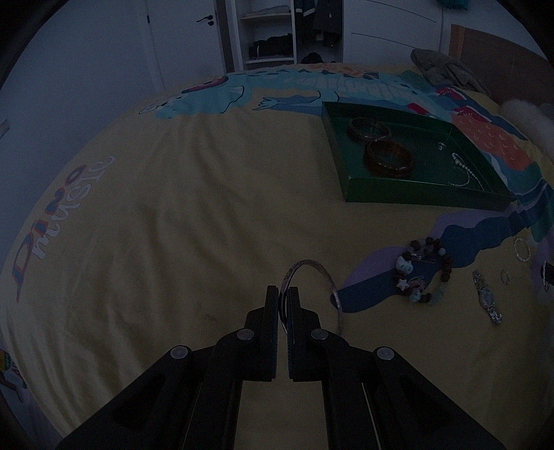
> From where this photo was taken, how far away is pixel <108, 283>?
16.9 centimeters.
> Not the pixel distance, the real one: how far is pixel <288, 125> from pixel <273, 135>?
4.1 centimeters.
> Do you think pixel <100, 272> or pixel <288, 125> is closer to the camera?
Pixel <100, 272>.
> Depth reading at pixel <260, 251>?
19.6 centimeters.
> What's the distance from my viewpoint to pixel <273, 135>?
30.8 centimeters.
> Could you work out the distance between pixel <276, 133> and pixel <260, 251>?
21.2 centimeters.
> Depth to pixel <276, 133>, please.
31.2 centimeters.
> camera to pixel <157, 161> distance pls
30.0 centimeters.
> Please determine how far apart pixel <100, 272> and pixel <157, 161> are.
20.7 centimeters.
